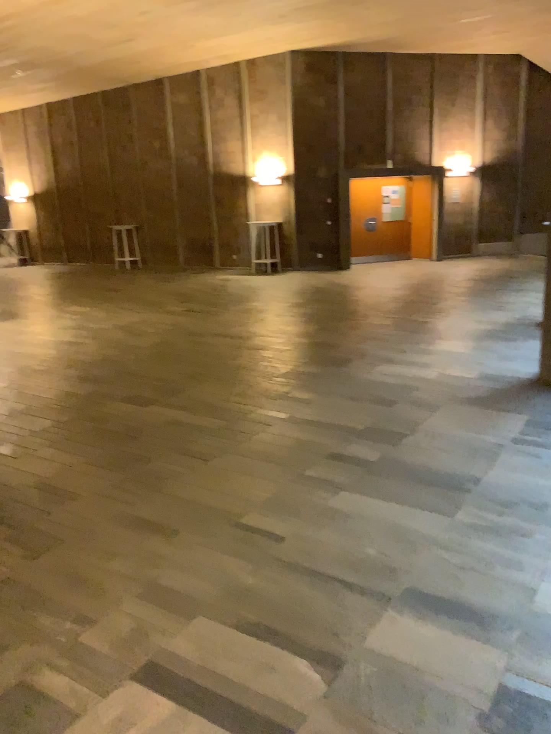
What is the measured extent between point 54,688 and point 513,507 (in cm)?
219

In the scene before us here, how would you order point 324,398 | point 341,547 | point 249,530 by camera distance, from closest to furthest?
point 341,547
point 249,530
point 324,398

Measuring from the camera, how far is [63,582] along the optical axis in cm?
256

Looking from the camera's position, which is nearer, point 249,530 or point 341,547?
point 341,547

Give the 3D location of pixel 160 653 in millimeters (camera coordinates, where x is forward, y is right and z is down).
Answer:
(2129, -397, 1031)

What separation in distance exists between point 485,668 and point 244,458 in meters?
2.01

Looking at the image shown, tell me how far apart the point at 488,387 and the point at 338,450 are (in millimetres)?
1742

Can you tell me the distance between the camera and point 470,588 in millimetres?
2414

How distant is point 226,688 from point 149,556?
891 mm

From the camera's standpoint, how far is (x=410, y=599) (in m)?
2.36

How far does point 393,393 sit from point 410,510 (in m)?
1.90

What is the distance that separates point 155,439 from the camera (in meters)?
4.13

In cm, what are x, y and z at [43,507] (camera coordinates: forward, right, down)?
(323, -123, 79)

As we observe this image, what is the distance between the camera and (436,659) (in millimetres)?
2035

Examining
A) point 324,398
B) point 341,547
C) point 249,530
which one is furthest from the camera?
point 324,398

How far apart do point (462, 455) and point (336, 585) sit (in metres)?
1.51

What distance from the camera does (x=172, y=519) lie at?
3053 millimetres

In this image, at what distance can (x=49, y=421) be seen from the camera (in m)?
4.53

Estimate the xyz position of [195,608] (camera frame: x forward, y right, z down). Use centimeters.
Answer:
(238, -31, 97)

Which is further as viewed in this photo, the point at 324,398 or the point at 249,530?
the point at 324,398

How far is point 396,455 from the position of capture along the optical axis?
3695 millimetres

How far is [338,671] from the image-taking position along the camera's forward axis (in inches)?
79.1
